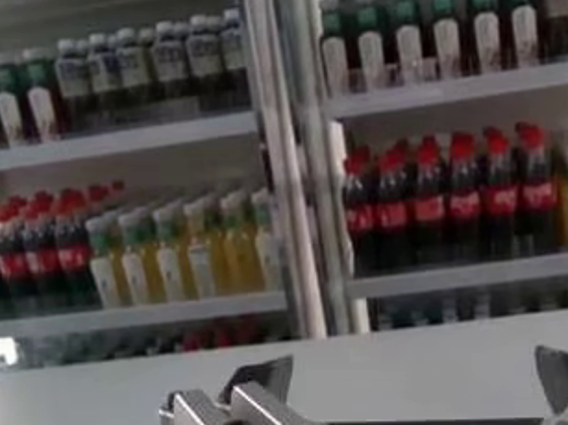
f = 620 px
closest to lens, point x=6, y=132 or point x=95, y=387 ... point x=95, y=387
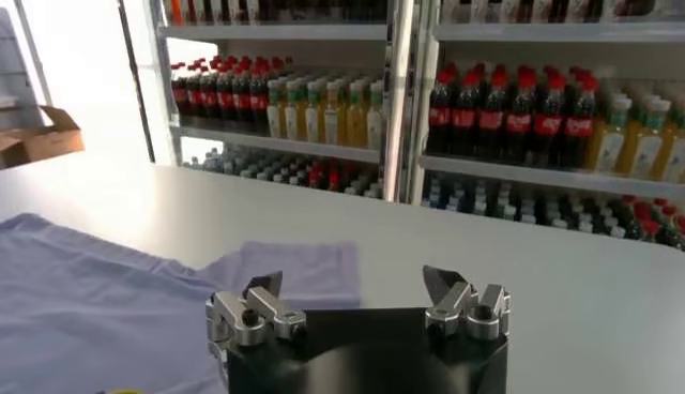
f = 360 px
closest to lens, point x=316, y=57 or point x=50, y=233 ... point x=50, y=233
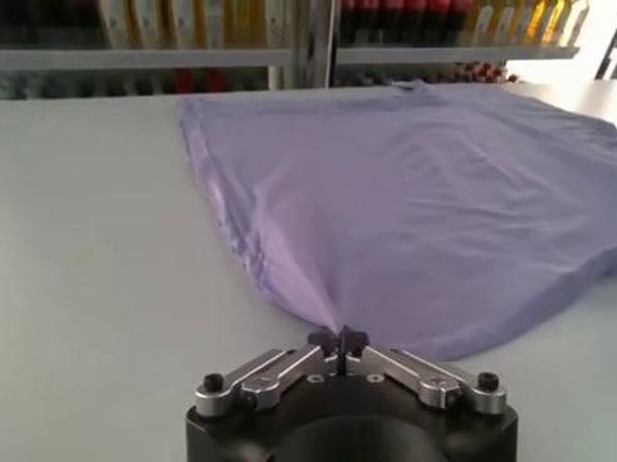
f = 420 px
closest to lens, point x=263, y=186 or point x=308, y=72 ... point x=263, y=186
